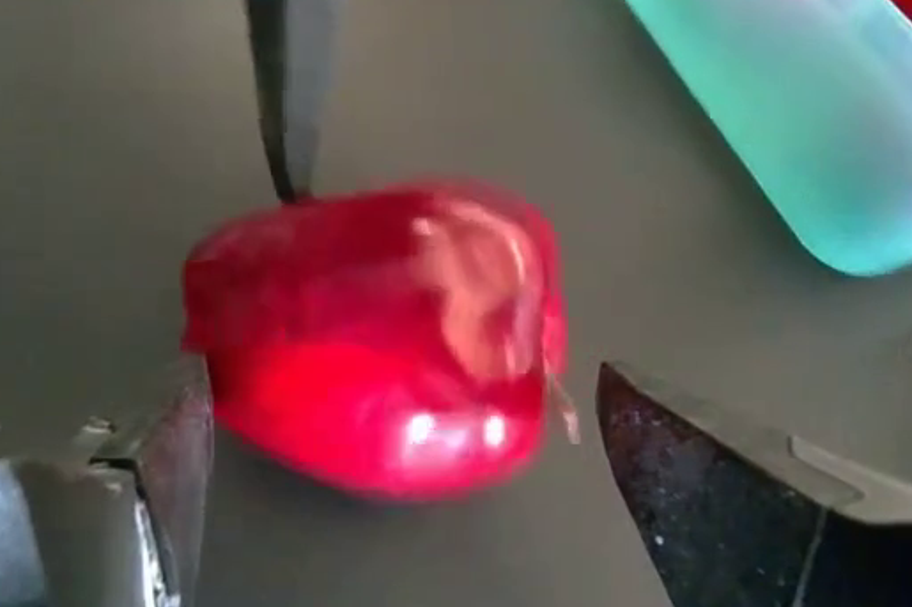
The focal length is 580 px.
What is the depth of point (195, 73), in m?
0.21
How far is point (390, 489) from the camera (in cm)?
11.5
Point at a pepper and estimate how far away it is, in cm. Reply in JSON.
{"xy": [385, 338], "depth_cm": 10.8}
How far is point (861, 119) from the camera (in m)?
0.17
